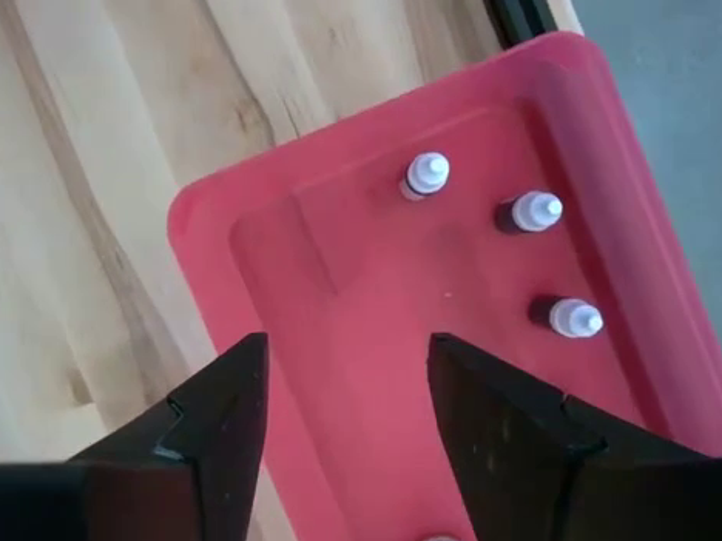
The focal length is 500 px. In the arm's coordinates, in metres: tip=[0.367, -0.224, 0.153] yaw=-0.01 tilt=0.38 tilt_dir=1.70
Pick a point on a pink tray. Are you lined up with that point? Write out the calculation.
Pink tray: pixel (329, 293)
Spot straight below the gripper: (347, 315)
Error right in the picture ~ -0.010 m
Error up in the picture ~ 0.011 m
Picture right, in the arm's axes = (cos(yaw), sin(yaw)) = (cos(-0.01), sin(-0.01)) = (1.000, -0.010)
Picture up, in the arm's axes = (-sin(yaw), cos(yaw)) = (0.010, 1.000)
Move = error right * picture right + error up * picture up = -0.010 * (1.000, -0.010) + 0.011 * (0.010, 1.000) = (-0.010, 0.011) m
New position = tip + move = (0.367, -0.224) + (-0.010, 0.011) = (0.357, -0.213) m
Length of the move = sqrt((-0.010)**2 + 0.011**2) = 0.015 m
Lined up (within 0.02 m)? 0.015 < 0.02, so yes
